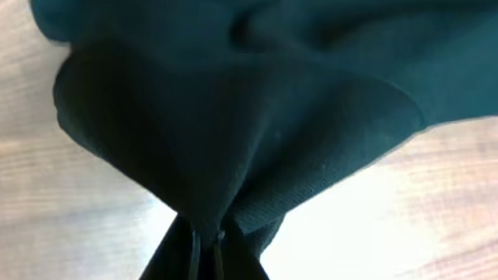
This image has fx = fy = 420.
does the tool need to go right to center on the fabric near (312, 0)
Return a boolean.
True
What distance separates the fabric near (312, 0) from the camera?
31.0 cm.
